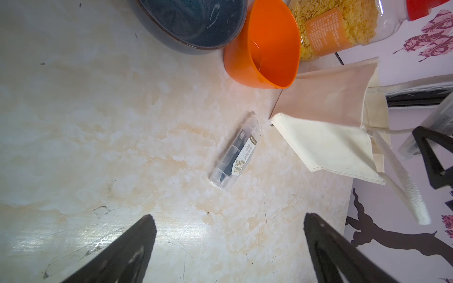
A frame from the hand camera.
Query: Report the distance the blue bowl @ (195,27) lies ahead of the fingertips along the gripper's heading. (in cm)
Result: 19.4 centimetres
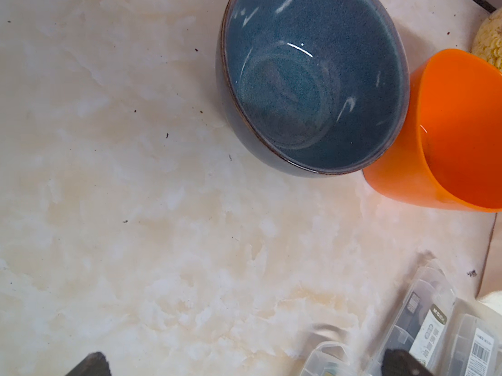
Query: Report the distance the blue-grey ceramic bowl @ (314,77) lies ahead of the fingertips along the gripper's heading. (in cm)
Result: 21.2 centimetres
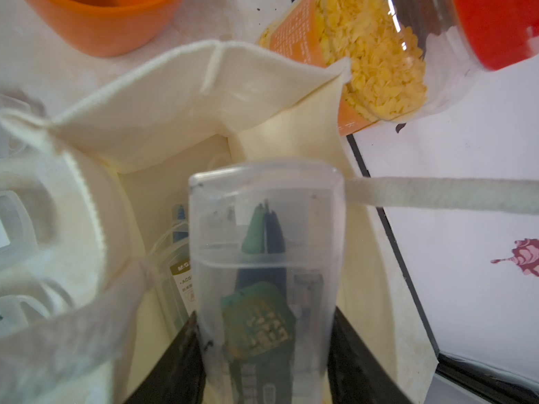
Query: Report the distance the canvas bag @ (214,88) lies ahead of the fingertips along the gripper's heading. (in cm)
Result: 4.5 centimetres
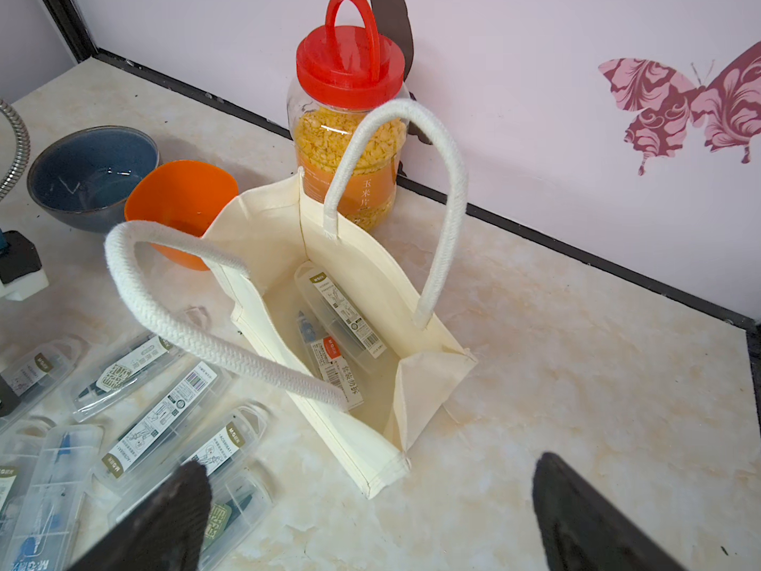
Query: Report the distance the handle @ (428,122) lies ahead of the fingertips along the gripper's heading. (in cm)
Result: 15.3 centimetres
